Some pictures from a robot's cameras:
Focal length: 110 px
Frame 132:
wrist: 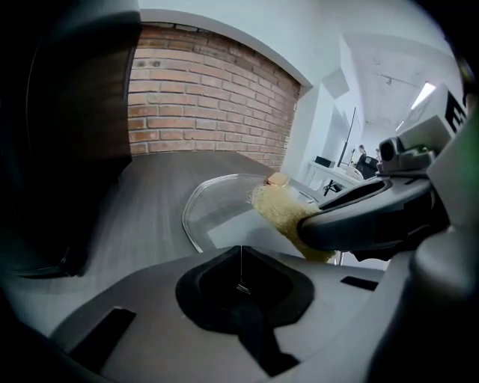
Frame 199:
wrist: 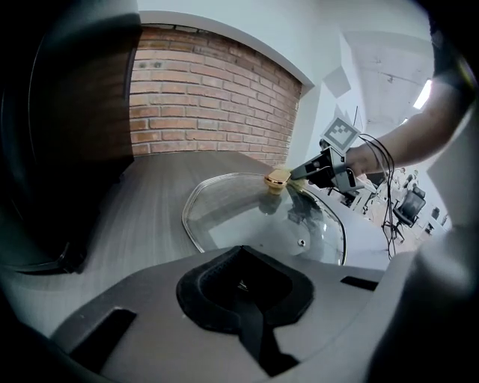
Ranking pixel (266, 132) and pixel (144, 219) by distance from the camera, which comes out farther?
Pixel (266, 132).
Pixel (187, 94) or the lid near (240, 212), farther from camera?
Pixel (187, 94).
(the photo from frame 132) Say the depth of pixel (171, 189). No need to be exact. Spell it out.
Twenty-three centimetres.
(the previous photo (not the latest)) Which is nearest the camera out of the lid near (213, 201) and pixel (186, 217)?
Pixel (186, 217).
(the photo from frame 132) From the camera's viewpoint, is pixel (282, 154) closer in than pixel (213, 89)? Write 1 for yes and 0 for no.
0
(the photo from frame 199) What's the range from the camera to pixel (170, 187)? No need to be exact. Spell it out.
Twenty-three centimetres.
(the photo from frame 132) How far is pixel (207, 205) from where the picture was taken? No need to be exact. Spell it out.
Twenty centimetres.
